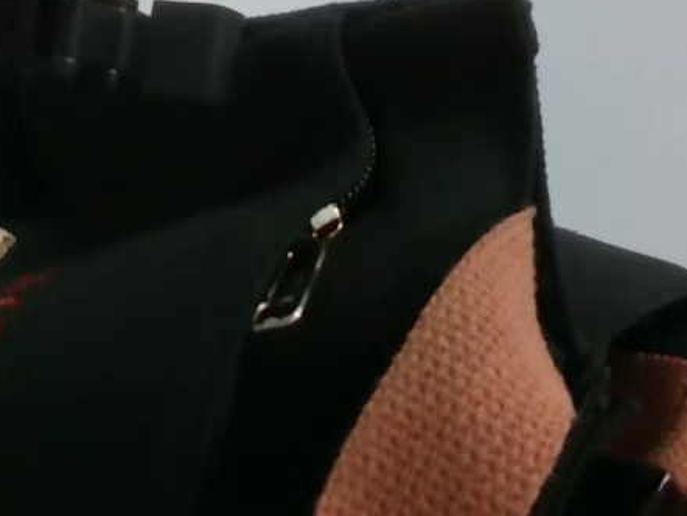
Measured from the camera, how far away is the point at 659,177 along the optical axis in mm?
594

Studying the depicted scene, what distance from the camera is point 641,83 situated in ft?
2.049

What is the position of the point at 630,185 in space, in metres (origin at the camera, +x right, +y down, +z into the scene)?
(0.180, -0.046, 0.604)

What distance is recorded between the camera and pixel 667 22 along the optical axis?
0.627 meters

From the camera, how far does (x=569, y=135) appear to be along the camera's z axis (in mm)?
645

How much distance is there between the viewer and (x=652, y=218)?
588mm

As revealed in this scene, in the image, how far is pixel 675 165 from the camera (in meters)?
0.591

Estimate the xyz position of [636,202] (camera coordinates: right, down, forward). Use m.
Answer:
(0.182, -0.034, 0.598)

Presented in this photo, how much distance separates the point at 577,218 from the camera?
24.38 inches

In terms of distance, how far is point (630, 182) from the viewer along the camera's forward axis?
0.605 metres
